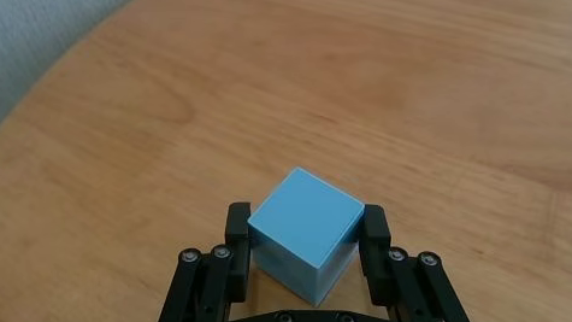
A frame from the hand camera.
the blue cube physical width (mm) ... 38
